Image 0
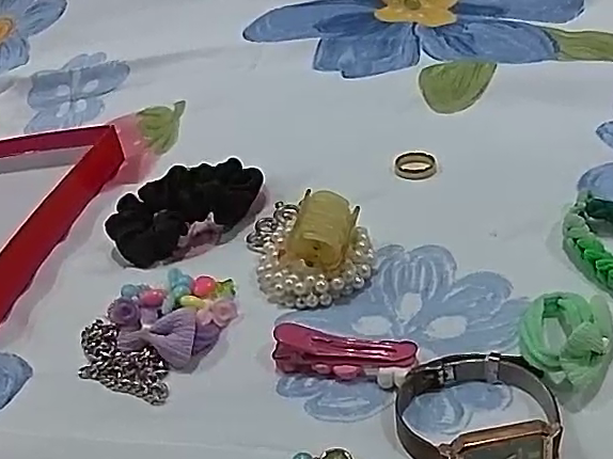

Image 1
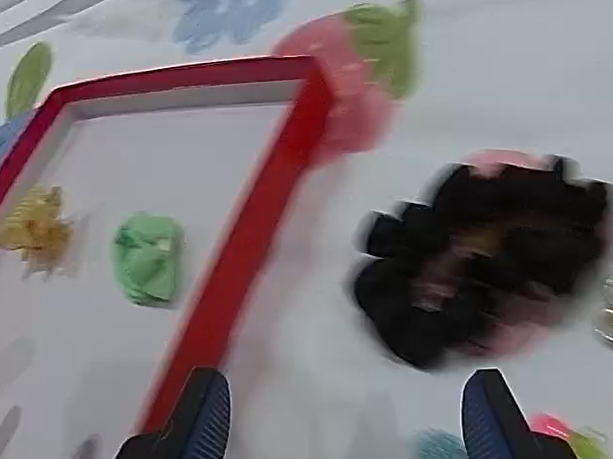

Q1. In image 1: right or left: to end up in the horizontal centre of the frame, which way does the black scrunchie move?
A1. left

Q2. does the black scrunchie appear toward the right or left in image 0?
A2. left

